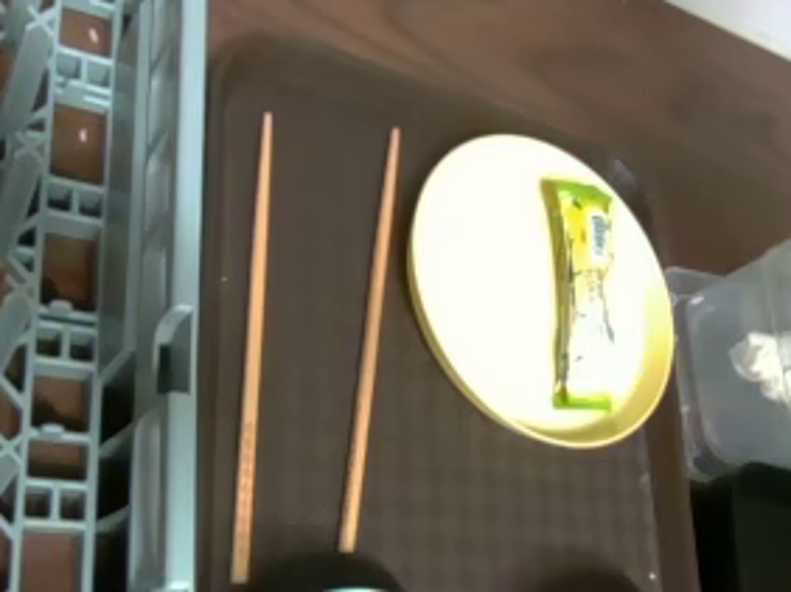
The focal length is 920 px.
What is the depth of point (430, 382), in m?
0.476
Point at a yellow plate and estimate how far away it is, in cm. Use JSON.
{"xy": [481, 237], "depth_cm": 50.5}
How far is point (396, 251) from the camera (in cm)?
48.9
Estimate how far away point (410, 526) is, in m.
0.449
